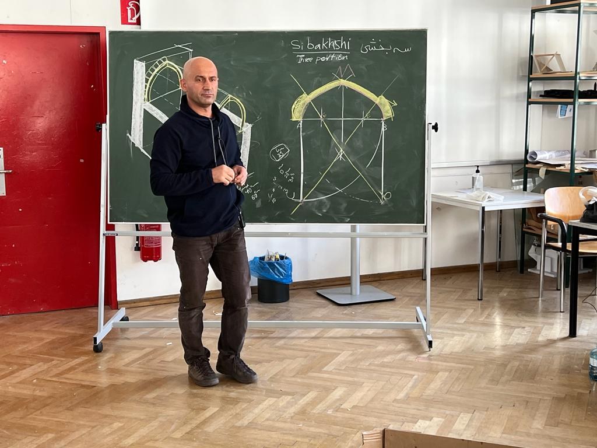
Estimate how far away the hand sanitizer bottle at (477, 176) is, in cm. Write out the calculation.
Edge pixels: (477, 165), (477, 191)
True size ≈ 21.7 cm
Size in the image = 191 − 165 = 26 px
Focal length ≈ 710 px
Distance from the camera = focal length × true size ÷ size in the image = 710 × 21.7 ÷ 26 = 592.6 cm
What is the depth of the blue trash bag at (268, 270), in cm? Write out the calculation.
Edge pixels: (249, 270), (292, 270)
True size ≈ 32.4 cm
Size in the image = 292 − 249 = 43 px
Distance from the camera = focal length × true size ÷ size in the image = 710 × 32.4 ÷ 43 = 535.0 cm
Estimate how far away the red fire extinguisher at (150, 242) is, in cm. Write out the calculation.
Edge pixels: (149, 223), (150, 261)
True size ≈ 27.3 cm
Size in the image = √((150 − 149)² + (261 − 223)²) = 38 px
Distance from the camera = focal length × true size ÷ size in the image = 710 × 27.3 ÷ 38 = 510.1 cm
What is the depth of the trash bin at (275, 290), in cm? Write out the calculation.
Edge pixels: (257, 290), (289, 290)
True size ≈ 25.1 cm
Size in the image = 289 − 257 = 32 px
Distance from the camera = focal length × true size ÷ size in the image = 710 × 25.1 ÷ 32 = 556.9 cm
